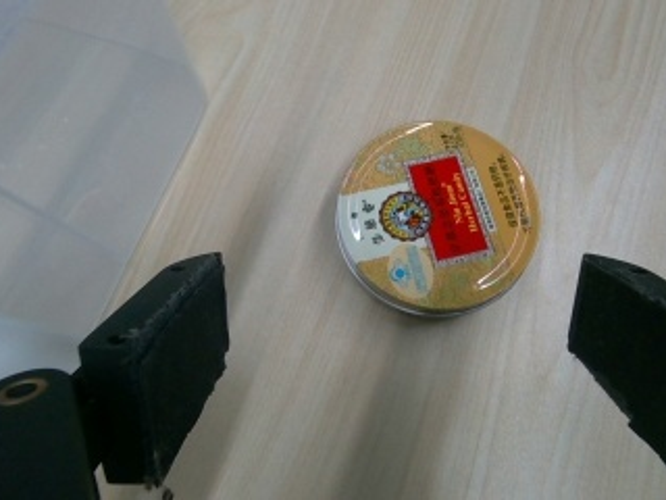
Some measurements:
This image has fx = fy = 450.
The true width of the small round gold tin is 68 mm.
As far as I can tell, the small round gold tin is 154 mm from the camera.
